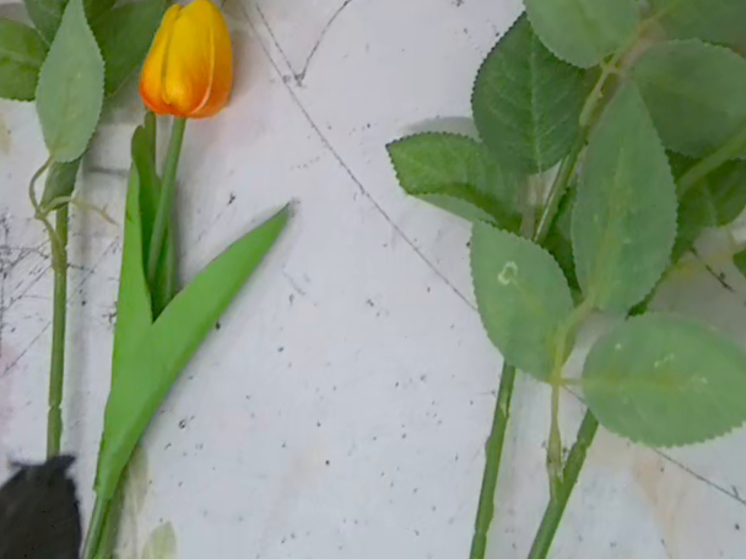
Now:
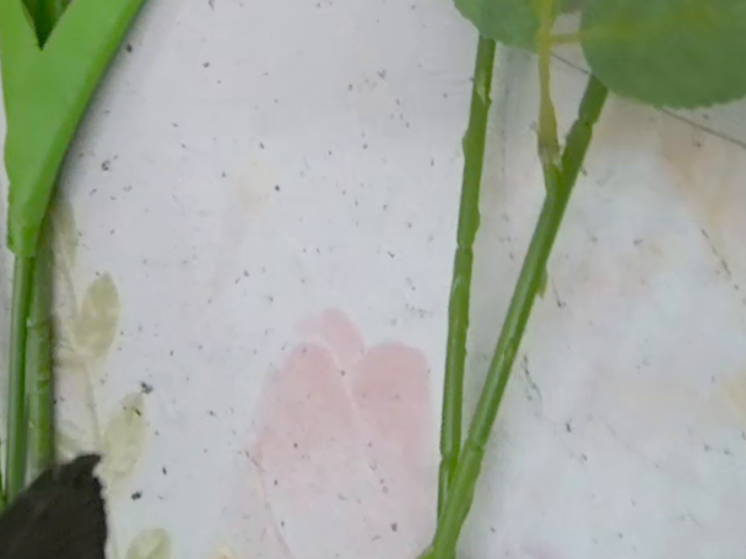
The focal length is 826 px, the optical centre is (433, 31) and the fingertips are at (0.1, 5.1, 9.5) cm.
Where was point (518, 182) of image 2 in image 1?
[524, 482]
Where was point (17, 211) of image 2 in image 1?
[106, 457]
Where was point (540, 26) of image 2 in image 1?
[553, 367]
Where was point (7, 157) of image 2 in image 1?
[106, 409]
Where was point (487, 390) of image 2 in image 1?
out of view
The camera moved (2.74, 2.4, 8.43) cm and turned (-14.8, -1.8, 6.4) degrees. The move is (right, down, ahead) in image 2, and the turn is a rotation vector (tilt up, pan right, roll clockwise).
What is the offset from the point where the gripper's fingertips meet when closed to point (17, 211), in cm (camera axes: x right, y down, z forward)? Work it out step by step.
In image 1: (106, 457)
Lens distortion: small
With the camera's turn undone = (106, 457) rotated by (14.8, 1.8, -6.4) degrees = (198, 239)
Shift in x = 198 - 17 = 181 px
Pixels from centre = 198 - 433 = -235 px
Depth = (focal length · move right - pixels from centre · move ahead) / shift = (826 · 2.74 - (-235) · 8.43) / 181 = (2263.24 - (-1981.05)) / 181 = 4244.29 / 181 = 23.4 cm
Right of the camera ≈ -11.8 cm
Down from the camera ≈ 4.8 cm
From the fingertips = (right, down, depth) - fingertips = (-11.8, 4.8, 23.4) - (0.1, 5.1, 9.5) = (-11.9, -0.3, 13.9) cm
If I closed now, would that point be between the fingertips? no
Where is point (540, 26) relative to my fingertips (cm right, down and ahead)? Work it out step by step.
In image 1: (553, 367)
Lens distortion: small, but non-square pixels can throw off triangulation
Estimated depth ≈ 17.2 cm
Right of the camera = (x - centre x) · depth / focal length = (540 - 433) · 17.2 / 826 = 2.2 cm
Down from the camera = (y - centre y) · depth / focal length = (26 - 31) · 17.2 / 826 = -0.1 cm
From the fingertips = (right, down, depth) - fingertips = (2.2, -0.1, 17.2) - (0.1, 5.1, 9.5) = (2.1, -5.2, 7.7) cm
If I closed now, would that point be between the fingertips? no
